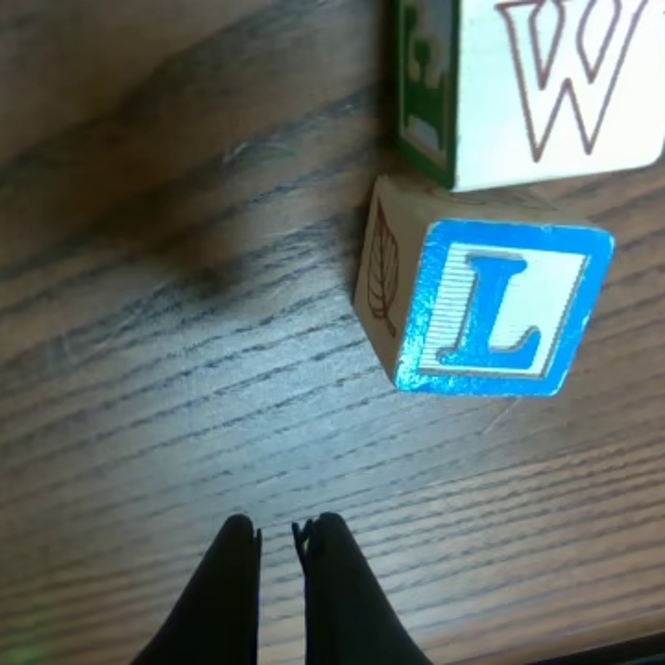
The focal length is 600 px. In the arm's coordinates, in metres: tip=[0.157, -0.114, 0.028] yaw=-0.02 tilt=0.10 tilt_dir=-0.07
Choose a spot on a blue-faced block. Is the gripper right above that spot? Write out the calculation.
Blue-faced block: at (483, 261)
Spot straight below the gripper: (251, 403)
Gap right in the picture ≈ 0.033 m
Gap up in the picture ≈ 0.043 m
Picture right, in the arm's axes = (cos(yaw), sin(yaw)) = (cos(-0.02), sin(-0.02)) = (1.000, -0.020)
Picture up, in the arm's axes = (-sin(yaw), cos(yaw)) = (0.020, 1.000)
Move = gap right × picture right + gap up × picture up = 0.033 × (1.000, -0.020) + 0.043 × (0.020, 1.000) = (0.034, 0.042) m
Target = tip + move = (0.157, -0.114) + (0.034, 0.042) = (0.191, -0.072) m
Distance to move = √(0.034² + 0.042²) = 0.054 m
Lined up (within 0.02 m)? 0.054 ≥ 0.02, so no
